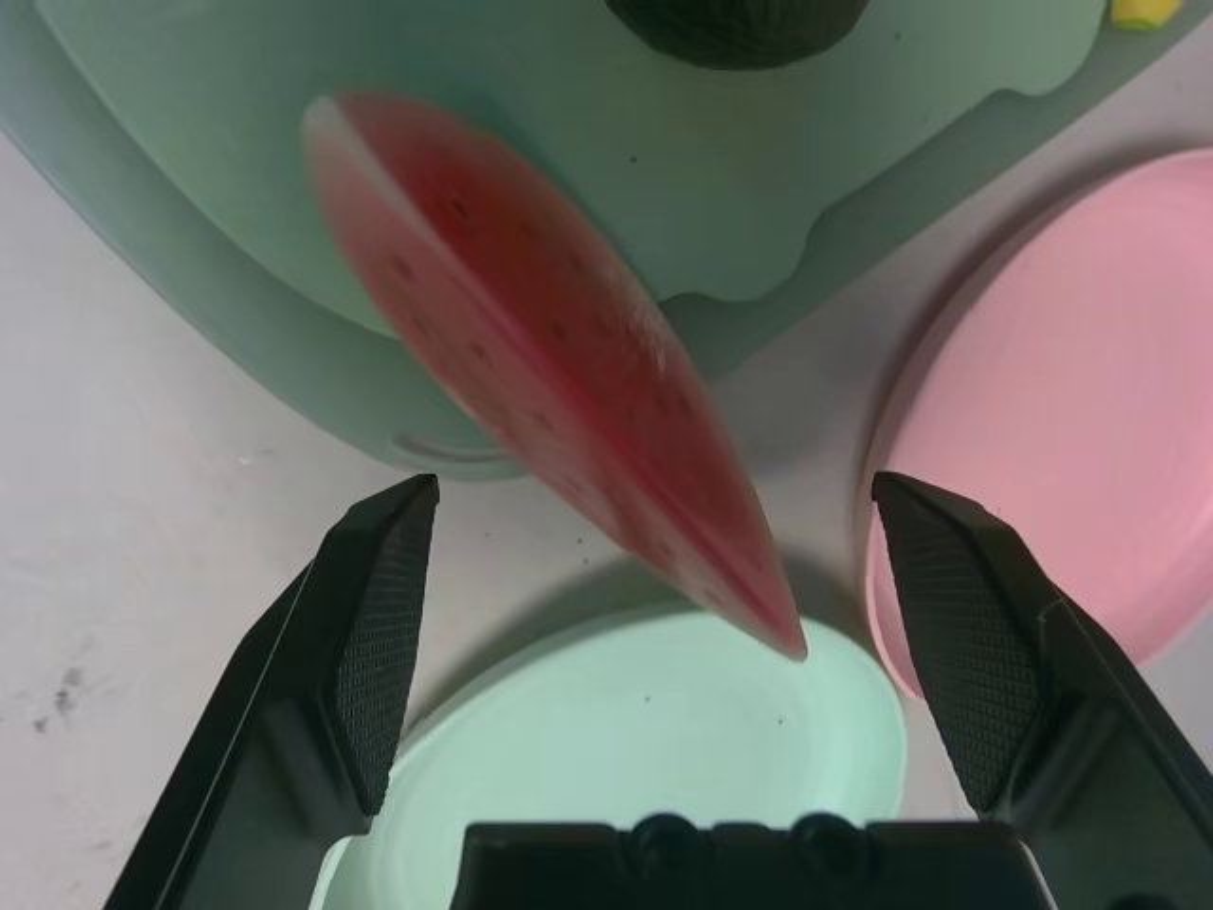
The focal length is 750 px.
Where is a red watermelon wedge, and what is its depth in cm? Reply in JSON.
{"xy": [495, 279], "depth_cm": 11.2}
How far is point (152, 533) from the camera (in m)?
0.17
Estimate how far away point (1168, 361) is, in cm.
23.2
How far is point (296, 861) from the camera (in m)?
0.08
